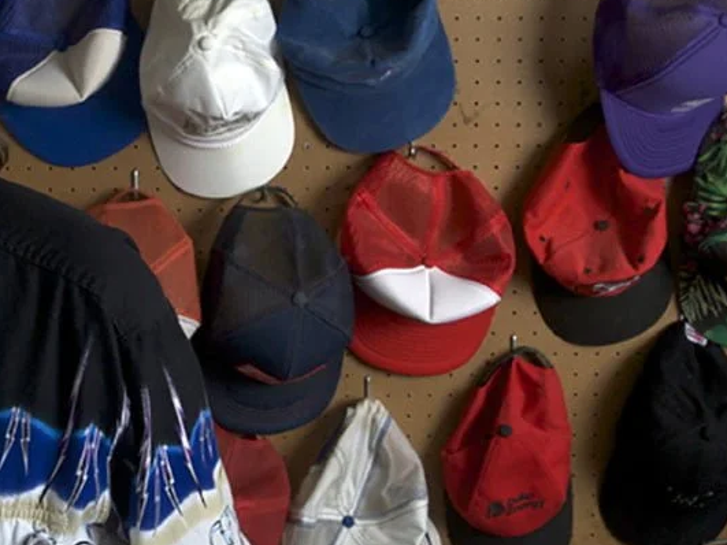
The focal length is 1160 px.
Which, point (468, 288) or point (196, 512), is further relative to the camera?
point (468, 288)

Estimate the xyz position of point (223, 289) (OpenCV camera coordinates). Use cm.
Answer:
(-21, 3, 177)

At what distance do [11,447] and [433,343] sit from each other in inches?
41.1

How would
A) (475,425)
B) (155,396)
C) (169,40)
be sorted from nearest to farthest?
1. (155,396)
2. (169,40)
3. (475,425)

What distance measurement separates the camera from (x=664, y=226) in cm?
189

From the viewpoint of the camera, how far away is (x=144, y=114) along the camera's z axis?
1763 millimetres

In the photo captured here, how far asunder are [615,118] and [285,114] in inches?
19.6

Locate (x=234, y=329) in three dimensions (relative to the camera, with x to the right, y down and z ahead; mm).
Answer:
(-196, 86, 1765)

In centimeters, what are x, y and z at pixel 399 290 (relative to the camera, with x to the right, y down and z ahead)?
(5, 3, 182)

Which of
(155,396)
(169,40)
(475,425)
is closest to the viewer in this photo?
(155,396)

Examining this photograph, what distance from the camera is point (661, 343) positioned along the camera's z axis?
6.47ft

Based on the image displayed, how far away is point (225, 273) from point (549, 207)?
52cm

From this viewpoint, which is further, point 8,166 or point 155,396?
point 8,166

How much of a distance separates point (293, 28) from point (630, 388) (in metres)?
0.83

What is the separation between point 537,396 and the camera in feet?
6.40

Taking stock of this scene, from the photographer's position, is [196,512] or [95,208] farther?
[95,208]

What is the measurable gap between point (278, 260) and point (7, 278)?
838 millimetres

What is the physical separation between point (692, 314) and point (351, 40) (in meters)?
0.72

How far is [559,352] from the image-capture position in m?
1.98

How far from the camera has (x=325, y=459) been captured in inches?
75.8

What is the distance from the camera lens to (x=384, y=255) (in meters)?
1.82

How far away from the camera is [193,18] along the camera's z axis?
1645 millimetres

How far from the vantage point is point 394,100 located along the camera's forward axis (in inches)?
70.5
